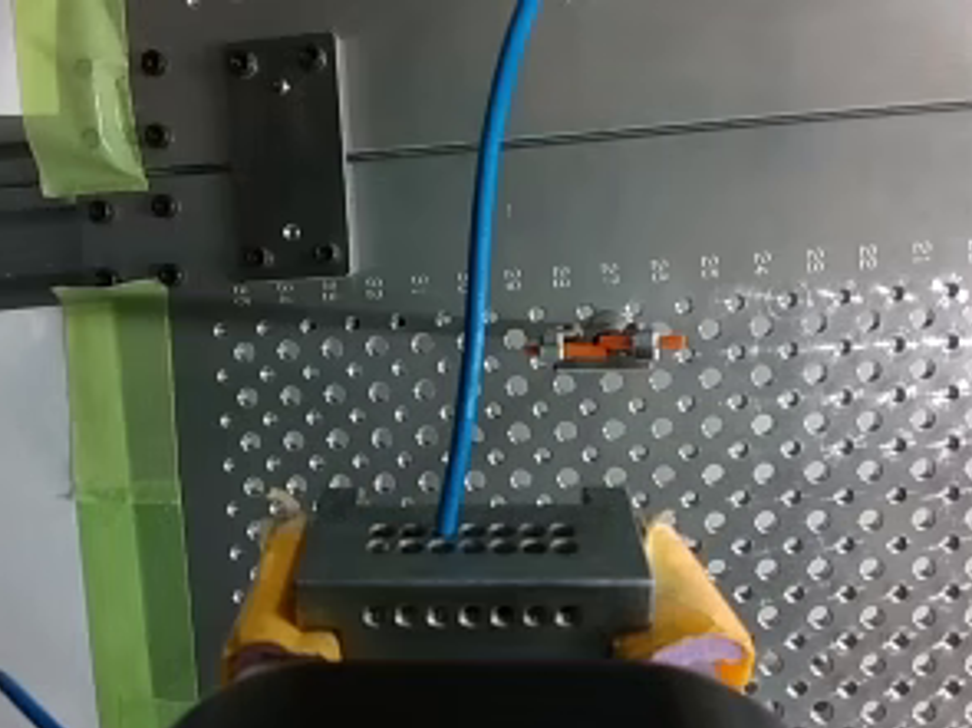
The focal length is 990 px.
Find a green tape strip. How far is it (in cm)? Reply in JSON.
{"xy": [93, 80], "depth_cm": 42.9}
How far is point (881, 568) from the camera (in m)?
0.405
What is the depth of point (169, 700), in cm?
45.9
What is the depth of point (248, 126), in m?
0.422
